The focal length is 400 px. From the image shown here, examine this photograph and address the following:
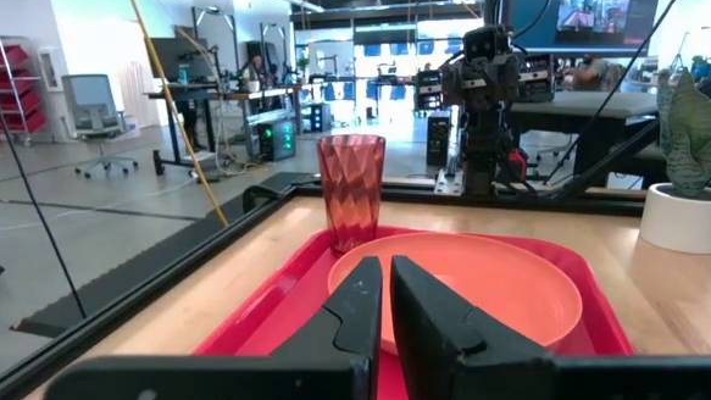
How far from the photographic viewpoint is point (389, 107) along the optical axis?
186.95 inches

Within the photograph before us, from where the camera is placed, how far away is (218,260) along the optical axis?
1.752ft

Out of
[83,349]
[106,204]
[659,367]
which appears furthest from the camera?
[106,204]

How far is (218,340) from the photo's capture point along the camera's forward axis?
1.141ft

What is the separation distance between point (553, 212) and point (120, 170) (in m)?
4.683

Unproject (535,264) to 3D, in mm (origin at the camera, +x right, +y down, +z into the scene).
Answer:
(199, 71, 434)

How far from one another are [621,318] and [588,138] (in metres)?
0.653

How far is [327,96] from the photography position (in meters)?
4.917

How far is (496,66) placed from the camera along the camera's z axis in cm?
53.0

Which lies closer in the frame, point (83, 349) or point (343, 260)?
point (83, 349)

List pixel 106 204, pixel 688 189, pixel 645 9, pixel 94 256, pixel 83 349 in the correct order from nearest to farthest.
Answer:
pixel 83 349, pixel 688 189, pixel 645 9, pixel 94 256, pixel 106 204

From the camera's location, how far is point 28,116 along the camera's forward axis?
5.130 m

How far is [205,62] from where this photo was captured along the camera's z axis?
3.787m

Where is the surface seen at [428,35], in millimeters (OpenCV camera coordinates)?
(836, -1875, 4552)

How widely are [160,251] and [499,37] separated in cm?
226.3

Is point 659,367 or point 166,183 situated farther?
point 166,183

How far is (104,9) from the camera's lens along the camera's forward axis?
4.883 metres

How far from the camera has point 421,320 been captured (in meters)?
0.077

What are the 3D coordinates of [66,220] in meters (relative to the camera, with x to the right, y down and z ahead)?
(-2.205, 0.154, 2.968)

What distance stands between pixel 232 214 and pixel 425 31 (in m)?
3.142

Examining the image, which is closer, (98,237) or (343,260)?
(343,260)

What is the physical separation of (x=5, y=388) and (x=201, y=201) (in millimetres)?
3141

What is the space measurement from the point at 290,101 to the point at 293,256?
466.4 centimetres
